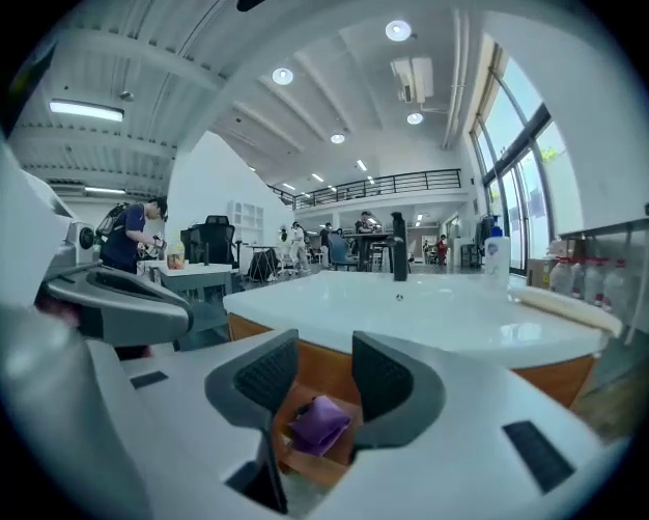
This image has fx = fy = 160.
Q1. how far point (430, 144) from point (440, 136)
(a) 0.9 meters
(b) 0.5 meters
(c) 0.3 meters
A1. (b)

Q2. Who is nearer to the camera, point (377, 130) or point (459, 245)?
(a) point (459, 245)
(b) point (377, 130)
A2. (a)

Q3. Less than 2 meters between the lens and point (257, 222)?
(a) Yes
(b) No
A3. (b)

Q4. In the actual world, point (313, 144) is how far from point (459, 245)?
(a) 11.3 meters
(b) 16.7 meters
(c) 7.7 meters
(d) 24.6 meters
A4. (c)

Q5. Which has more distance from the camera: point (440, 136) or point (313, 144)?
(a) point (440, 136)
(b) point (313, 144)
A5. (b)

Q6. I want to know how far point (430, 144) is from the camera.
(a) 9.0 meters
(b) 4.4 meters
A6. (b)

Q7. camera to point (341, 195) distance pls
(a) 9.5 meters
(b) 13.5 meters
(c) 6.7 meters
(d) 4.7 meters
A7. (c)

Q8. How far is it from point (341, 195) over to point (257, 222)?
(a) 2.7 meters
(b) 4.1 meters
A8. (b)

